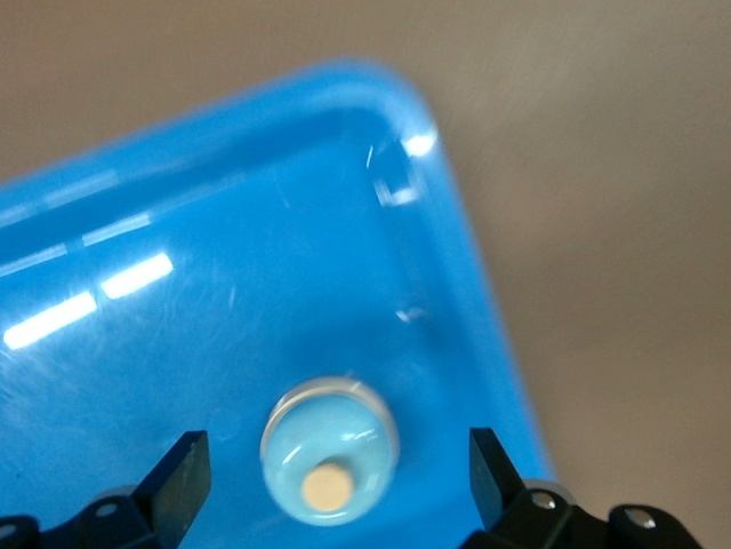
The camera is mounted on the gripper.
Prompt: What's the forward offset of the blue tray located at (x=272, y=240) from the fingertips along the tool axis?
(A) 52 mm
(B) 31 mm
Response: A

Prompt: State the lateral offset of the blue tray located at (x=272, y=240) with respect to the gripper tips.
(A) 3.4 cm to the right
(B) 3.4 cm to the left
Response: B

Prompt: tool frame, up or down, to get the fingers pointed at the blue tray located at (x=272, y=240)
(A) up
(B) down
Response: A

